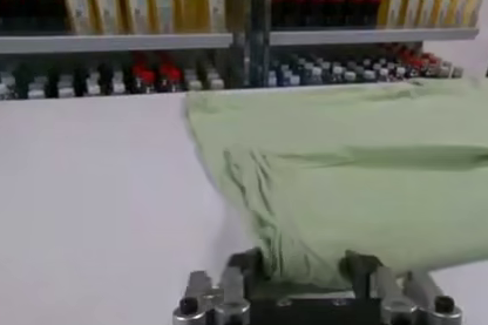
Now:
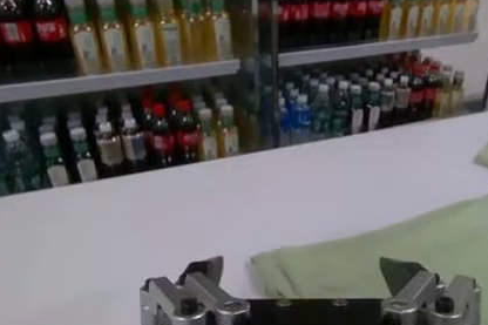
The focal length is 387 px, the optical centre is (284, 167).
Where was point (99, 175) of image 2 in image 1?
hidden
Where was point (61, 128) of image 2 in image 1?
[51, 87]
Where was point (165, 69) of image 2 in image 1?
[157, 37]
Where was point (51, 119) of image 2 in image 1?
[42, 78]
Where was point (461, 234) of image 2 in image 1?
[390, 166]
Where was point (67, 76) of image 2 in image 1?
[58, 34]
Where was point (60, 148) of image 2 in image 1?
hidden
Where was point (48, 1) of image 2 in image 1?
out of view
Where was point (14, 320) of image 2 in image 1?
out of view
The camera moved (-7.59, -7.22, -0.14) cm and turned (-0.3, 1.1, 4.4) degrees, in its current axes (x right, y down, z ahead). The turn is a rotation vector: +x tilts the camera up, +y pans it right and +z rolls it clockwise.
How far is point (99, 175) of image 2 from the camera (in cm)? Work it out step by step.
Match in image 1: hidden, so can't triangulate
Estimated depth: about 113.2 cm
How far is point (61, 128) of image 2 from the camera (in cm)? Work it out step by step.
Match in image 1: (51, 87)
Lens distortion: small
With the camera's turn undone = (51, 87) rotated by (0.3, -1.1, -4.4) degrees = (35, 103)
Disparity in x = 35 - 61 = -26 px
Pixels from centre = 35 - 284 = -249 px
Depth = (focal length * move right - pixels from centre * move ahead) / disparity = (387 * (-7.59) - (-249) * (-0.14)) / (-26) = (-2937.33 - 34.86) / (-26) = -2972.19 / (-26) = 114.3 cm
